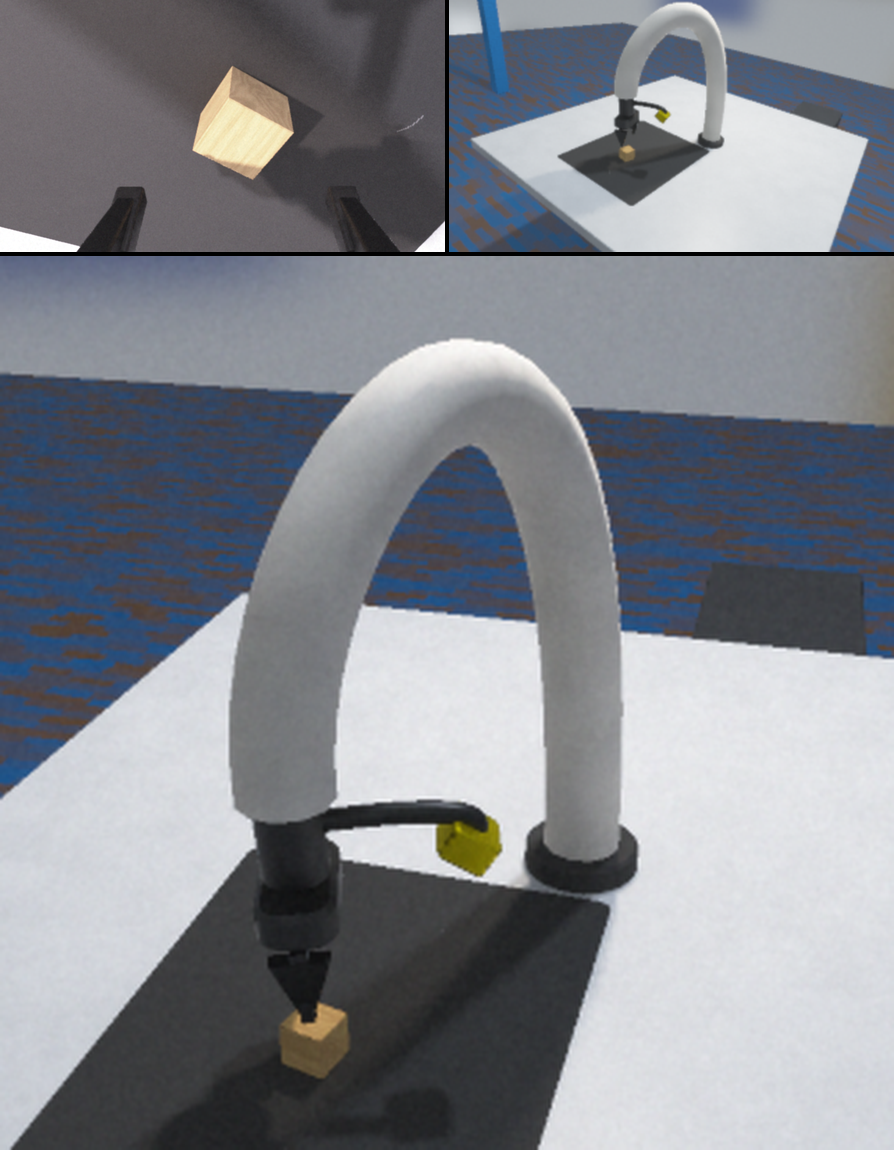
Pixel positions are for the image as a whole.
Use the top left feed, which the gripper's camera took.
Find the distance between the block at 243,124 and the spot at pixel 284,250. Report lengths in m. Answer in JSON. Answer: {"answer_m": 0.126}
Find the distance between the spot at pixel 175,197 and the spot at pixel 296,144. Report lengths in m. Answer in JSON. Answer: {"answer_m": 0.079}
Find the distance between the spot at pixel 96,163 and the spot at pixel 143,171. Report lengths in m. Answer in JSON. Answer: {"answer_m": 0.027}
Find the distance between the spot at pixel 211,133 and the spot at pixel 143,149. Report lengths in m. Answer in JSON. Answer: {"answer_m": 0.061}
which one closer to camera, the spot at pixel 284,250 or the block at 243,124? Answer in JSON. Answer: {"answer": "block at 243,124"}
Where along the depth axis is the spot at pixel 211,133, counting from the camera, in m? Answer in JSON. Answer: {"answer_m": 0.148}
